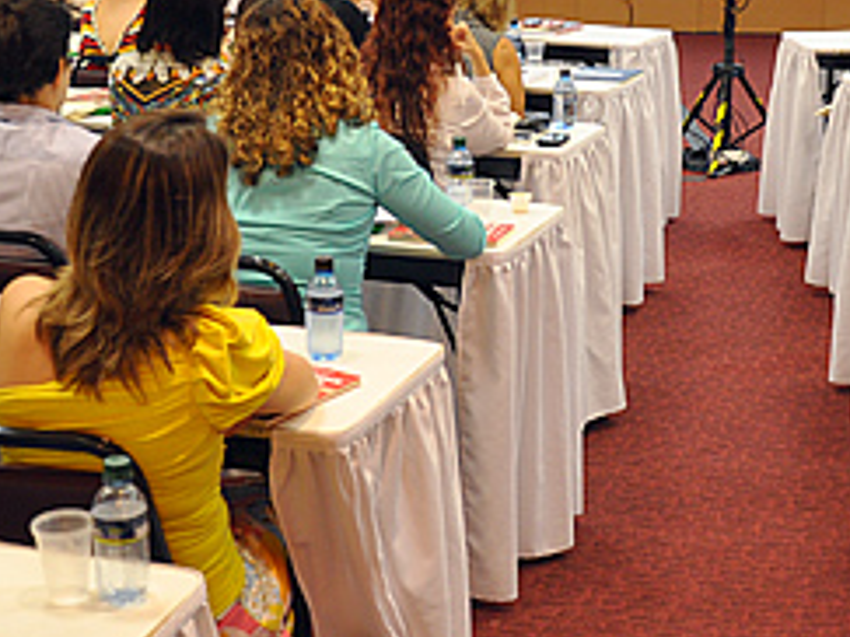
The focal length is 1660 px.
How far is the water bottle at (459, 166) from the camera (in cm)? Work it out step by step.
Opposite edges: (461, 135), (461, 204)
Physical size: about 18.0 cm
Apparent size = 204 - 135 = 69 px
Distance from the camera = focal length * physical size / apparent size = 1660 * 18.0 / 69 = 433.0 cm
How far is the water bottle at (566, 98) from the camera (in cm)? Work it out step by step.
Opposite edges: (565, 67), (564, 128)
Physical size: about 20.5 cm
Apparent size = sqrt((565 - 564)^2 + (128 - 67)^2) = 61 px
Distance from the camera = focal length * physical size / apparent size = 1660 * 20.5 / 61 = 557.9 cm
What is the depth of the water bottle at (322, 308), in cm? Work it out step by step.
Opposite edges: (325, 255), (324, 362)
Physical size: about 19.1 cm
Apparent size = sqrt((325 - 324)^2 + (362 - 255)^2) = 107 px
Distance from the camera = focal length * physical size / apparent size = 1660 * 19.1 / 107 = 296.3 cm
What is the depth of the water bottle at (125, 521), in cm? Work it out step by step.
Opposite edges: (117, 453), (125, 606)
Physical size: about 19.7 cm
Apparent size = sqrt((125 - 117)^2 + (606 - 453)^2) = 153 px
Distance from the camera = focal length * physical size / apparent size = 1660 * 19.7 / 153 = 213.7 cm
